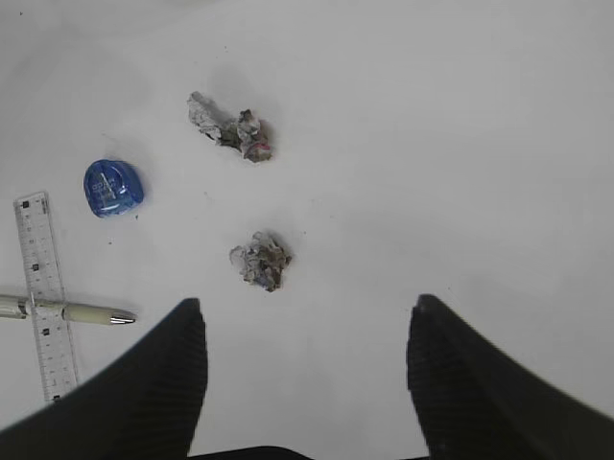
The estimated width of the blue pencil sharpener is 39 millimeters.
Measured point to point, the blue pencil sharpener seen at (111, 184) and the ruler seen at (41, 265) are 94 millimeters apart.
